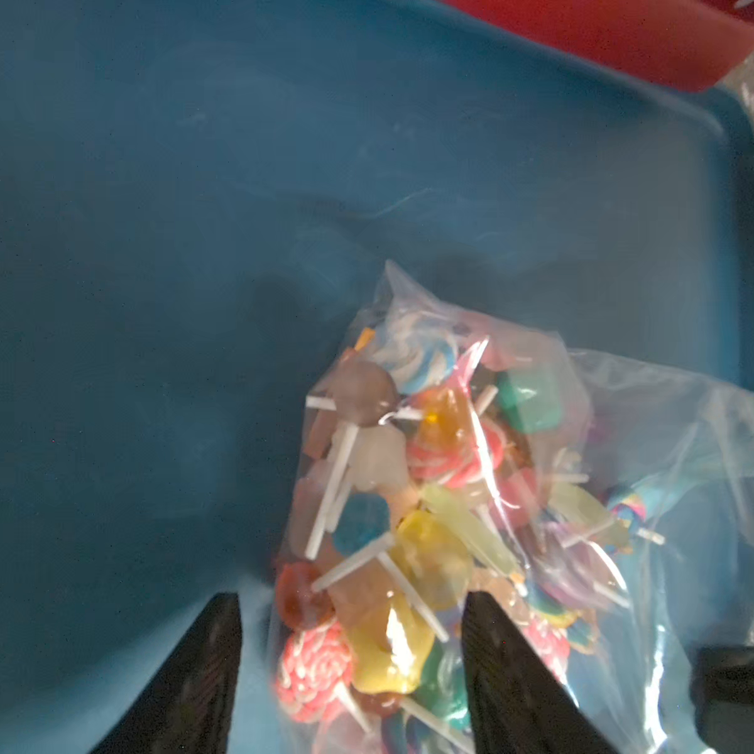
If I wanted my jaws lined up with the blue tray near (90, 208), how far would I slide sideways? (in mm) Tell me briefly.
About 56 mm to the left.
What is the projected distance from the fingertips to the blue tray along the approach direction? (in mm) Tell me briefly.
34 mm more.
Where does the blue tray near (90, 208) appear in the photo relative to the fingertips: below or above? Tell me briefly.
In the photo, the blue tray near (90, 208) is above the fingertips.
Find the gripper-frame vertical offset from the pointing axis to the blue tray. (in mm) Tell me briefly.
I'd say 77 mm up.
